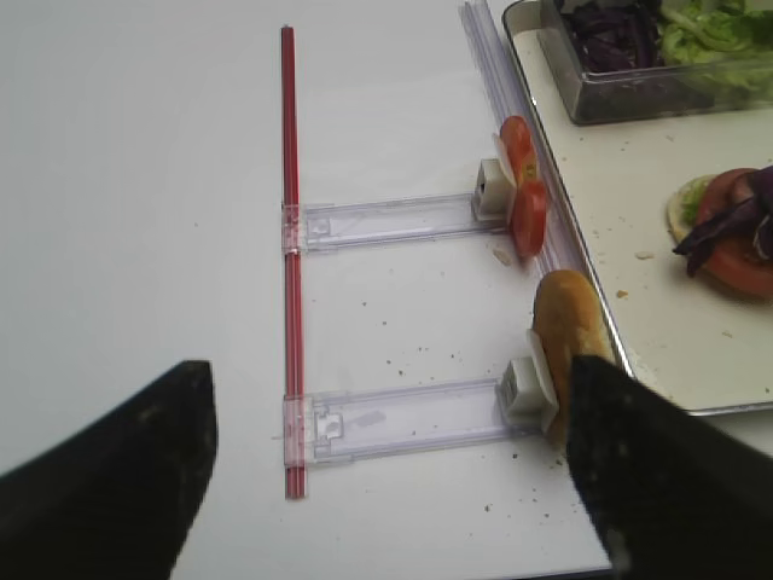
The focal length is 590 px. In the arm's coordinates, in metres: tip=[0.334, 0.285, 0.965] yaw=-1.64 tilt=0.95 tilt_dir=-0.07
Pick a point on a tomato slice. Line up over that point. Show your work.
Tomato slice: pixel (529, 208)
Going straight down, the gripper lands at: (383, 548)
Offset right in the picture ≈ 0.086 m
Offset up in the picture ≈ 0.174 m
Picture right, in the arm's axes = (cos(yaw), sin(yaw)) = (cos(-1.64), sin(-1.64)) = (-0.069, -0.998)
Picture up, in the arm's axes = (-sin(yaw), cos(yaw)) = (0.998, -0.069)
Move = offset right * picture right + offset up * picture up = 0.086 * (-0.069, -0.998) + 0.174 * (0.998, -0.069) = (0.168, -0.098) m
New position = tip + move = (0.334, 0.285) + (0.168, -0.098) = (0.502, 0.187) m
Distance to move = sqrt(0.168^2 + (-0.098)^2) = 0.194 m
Lined up already (within 0.02 m)? 0.194 >= 0.02, so no
